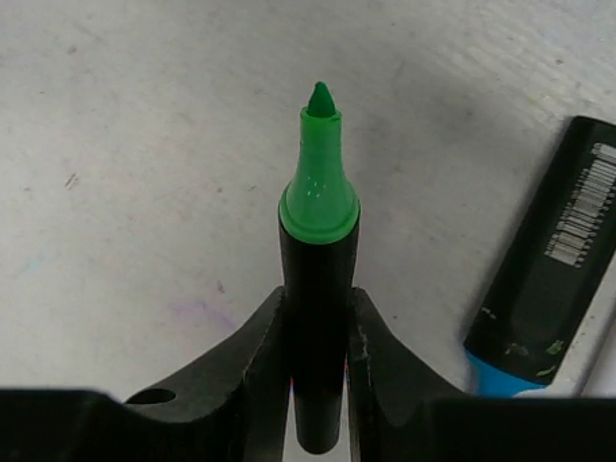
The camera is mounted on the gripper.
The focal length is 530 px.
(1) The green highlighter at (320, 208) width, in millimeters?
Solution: 15 mm
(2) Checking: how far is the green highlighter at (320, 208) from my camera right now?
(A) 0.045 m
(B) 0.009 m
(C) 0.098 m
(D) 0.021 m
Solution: C
